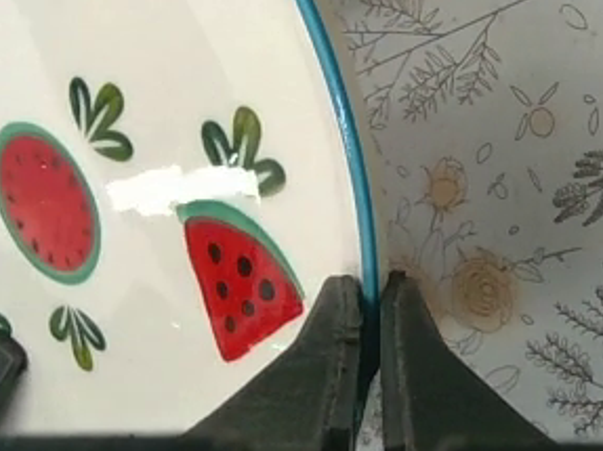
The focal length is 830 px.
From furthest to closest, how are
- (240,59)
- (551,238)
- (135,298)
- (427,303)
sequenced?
(427,303) → (551,238) → (135,298) → (240,59)

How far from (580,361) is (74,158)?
161 mm

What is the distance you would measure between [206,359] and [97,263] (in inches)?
1.47

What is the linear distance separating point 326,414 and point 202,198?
92mm

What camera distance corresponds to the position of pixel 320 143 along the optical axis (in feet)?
0.477

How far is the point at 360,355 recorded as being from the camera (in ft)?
0.343

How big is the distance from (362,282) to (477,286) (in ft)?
0.514

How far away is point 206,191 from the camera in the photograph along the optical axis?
0.560ft

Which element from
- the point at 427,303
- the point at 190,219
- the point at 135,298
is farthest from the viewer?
the point at 427,303

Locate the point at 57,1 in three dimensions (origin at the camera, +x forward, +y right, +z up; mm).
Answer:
(179, -52, 48)

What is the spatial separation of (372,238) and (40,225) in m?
0.112

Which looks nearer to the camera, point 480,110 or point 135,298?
point 135,298

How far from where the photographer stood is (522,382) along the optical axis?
0.893 feet

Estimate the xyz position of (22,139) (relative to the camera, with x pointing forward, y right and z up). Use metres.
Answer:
(0.205, -0.067, 0.021)

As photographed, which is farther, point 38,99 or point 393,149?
point 393,149

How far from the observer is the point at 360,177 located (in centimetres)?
12.8

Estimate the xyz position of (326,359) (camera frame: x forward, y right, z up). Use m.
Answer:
(0.103, 0.003, -0.016)

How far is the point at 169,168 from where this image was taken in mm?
176

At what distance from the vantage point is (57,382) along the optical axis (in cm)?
23.2

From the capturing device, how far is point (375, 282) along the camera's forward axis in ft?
0.434

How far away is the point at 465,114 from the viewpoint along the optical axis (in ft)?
0.899

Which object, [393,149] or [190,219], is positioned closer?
[190,219]

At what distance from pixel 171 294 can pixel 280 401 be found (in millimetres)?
104
